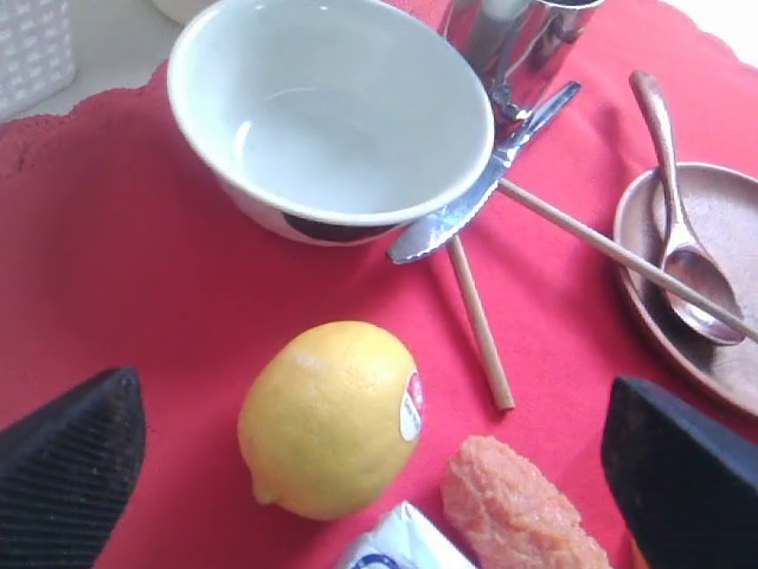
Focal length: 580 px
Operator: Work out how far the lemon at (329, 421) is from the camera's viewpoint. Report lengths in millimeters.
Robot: The depth is 160 mm.
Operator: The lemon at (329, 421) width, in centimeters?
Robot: 5.3 cm wide.
